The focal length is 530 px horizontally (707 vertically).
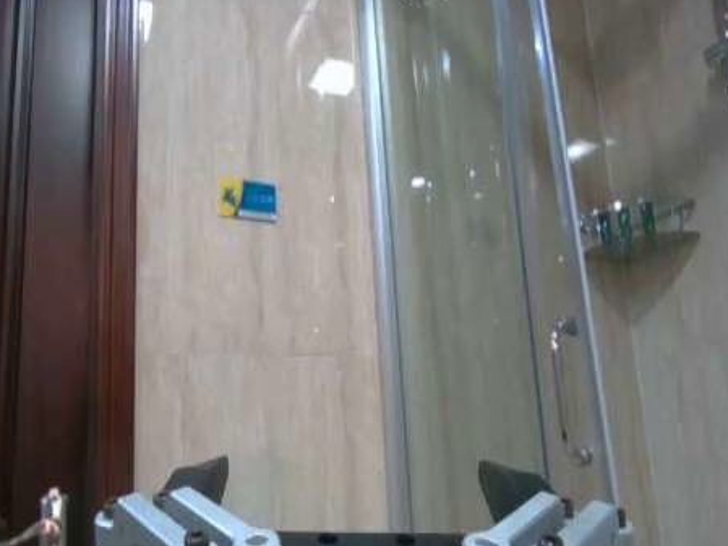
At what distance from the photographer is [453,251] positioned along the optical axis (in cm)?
103.9

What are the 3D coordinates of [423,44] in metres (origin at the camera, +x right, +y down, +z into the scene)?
(0.127, -0.371, 1.168)

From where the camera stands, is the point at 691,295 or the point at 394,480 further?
the point at 691,295

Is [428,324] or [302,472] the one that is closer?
[302,472]

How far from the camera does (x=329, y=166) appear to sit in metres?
1.129

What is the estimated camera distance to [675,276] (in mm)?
1396

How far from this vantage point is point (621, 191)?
1.547 meters

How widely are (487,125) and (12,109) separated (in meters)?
0.859

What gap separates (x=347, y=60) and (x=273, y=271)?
431mm

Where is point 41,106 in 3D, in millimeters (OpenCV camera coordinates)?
(-607, -236, 956)

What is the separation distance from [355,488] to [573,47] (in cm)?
121.5

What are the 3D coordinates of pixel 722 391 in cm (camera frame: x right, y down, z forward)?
(83.2, 20.8, 127.5)

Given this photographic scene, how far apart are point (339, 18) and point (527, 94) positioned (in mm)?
535

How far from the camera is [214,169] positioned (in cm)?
100.3

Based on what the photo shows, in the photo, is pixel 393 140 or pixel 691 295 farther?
pixel 691 295

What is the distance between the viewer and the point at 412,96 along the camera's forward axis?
118.8 centimetres

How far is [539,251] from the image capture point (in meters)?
0.814

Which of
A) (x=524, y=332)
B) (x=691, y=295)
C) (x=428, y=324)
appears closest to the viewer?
(x=524, y=332)

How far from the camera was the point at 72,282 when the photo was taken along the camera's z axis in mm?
922

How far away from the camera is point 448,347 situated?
1070mm

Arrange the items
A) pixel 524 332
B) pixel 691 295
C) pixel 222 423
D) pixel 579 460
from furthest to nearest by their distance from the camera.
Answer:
pixel 691 295, pixel 222 423, pixel 524 332, pixel 579 460

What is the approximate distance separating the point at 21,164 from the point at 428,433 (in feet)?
2.816

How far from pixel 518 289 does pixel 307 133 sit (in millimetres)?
521
